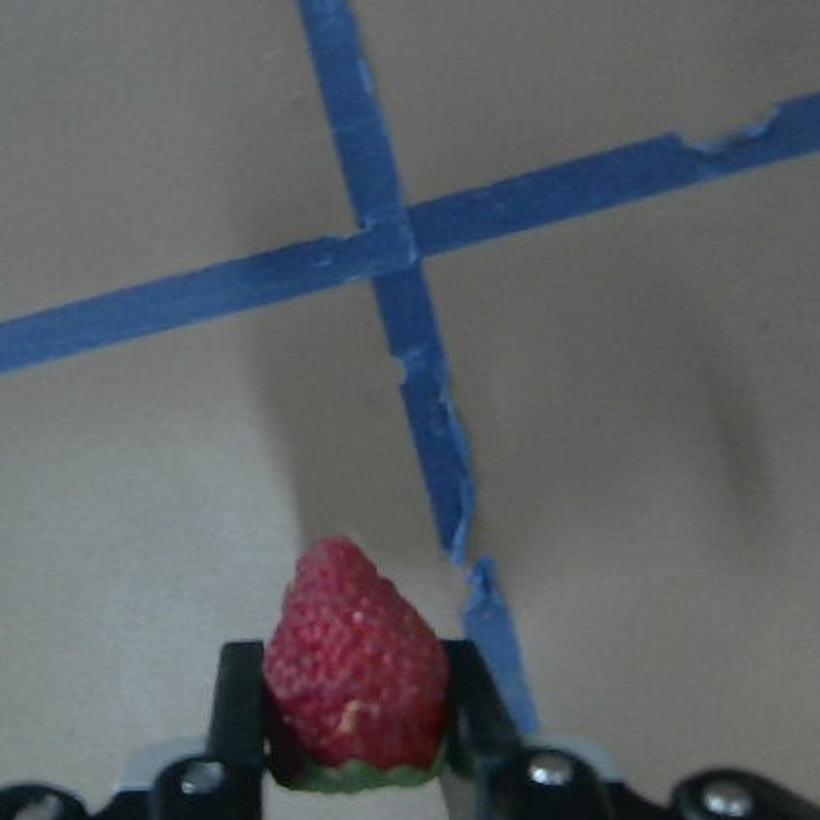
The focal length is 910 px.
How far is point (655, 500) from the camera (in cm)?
17.0
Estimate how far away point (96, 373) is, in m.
0.18
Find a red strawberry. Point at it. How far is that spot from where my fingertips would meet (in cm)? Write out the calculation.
Where the fingertips would meet: pixel (349, 697), depth ~ 16.0 cm
Red strawberry: pixel (356, 674), depth ~ 13.6 cm
Forward = object depth - fingertip depth = 13.6 - 16.0 = -2.4 cm
Right of the fingertips ~ -0.1 cm
Down from the fingertips ~ -1.2 cm
Distance = sqrt(forward**2 + right**2 + down**2) = sqrt((-2.4)**2 + (-0.1)**2 + (-1.2)**2) = 2.7 cm
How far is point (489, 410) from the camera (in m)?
0.17
